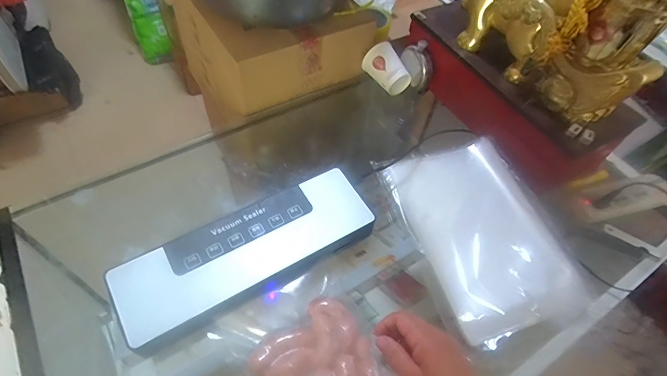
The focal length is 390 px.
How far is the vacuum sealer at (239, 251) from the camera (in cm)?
52.5
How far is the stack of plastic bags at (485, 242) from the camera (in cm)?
58.7
